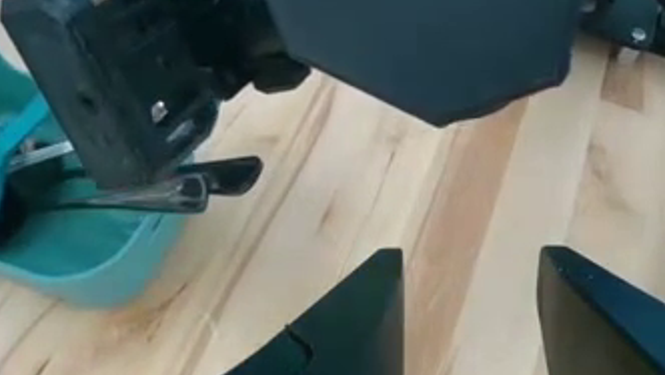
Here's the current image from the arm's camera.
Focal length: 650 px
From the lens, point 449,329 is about 13 inches away.
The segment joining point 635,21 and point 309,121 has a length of 9 inches.
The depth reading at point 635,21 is 16 inches.
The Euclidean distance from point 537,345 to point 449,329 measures 2 inches.
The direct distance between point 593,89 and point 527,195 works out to 4 inches.
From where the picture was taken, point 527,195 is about 15 inches away.
